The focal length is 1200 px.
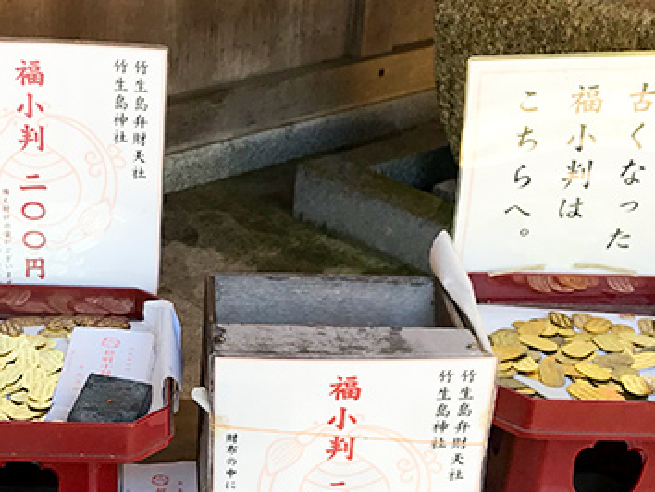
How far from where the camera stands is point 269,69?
17.5ft

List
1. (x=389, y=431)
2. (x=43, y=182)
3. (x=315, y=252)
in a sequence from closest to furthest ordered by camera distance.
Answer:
1. (x=389, y=431)
2. (x=43, y=182)
3. (x=315, y=252)

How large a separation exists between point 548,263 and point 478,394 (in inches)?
19.5

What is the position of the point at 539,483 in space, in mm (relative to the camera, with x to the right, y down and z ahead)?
(266, 300, 1529)

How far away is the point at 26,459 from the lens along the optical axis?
1327 millimetres

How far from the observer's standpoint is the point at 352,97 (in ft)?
18.5

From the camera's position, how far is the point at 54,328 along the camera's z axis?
1.62m

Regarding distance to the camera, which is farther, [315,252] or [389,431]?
[315,252]

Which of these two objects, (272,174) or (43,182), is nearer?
(43,182)

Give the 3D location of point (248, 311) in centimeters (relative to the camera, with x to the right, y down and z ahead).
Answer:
(-10, 9, 158)

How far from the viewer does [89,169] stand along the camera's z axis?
1651 millimetres

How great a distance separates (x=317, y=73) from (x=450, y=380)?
4.17 meters

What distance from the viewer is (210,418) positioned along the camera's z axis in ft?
4.44

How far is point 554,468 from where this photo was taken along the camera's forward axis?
4.98ft

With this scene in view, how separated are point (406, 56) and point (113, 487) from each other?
14.9ft

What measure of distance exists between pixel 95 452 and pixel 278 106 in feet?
13.4

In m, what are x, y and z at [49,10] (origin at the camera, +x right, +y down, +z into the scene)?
(-1.03, -0.87, 4.48)

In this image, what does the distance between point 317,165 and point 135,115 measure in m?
3.25

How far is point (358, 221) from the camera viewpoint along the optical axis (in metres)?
4.71

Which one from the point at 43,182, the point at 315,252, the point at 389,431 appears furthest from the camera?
the point at 315,252

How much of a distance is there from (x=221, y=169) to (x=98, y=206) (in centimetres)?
358

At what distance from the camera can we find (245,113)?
17.2ft

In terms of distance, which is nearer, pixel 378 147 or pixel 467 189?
pixel 467 189
